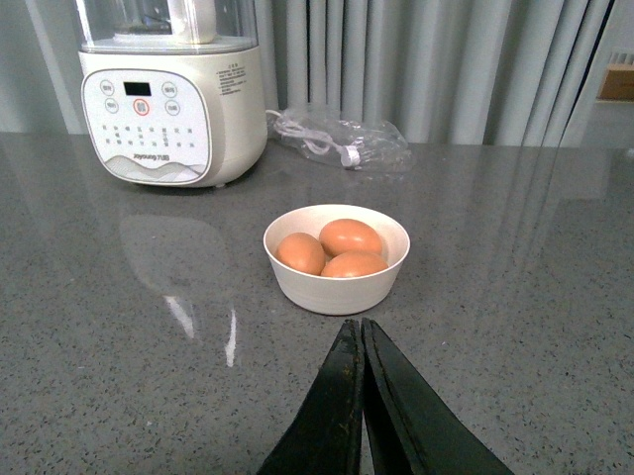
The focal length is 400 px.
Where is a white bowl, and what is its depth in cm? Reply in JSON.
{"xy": [327, 296], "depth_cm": 28.9}
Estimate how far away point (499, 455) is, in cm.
21.5
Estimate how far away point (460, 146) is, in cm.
69.7
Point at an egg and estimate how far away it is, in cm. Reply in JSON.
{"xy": [349, 264], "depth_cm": 29.5}
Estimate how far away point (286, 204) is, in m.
0.487
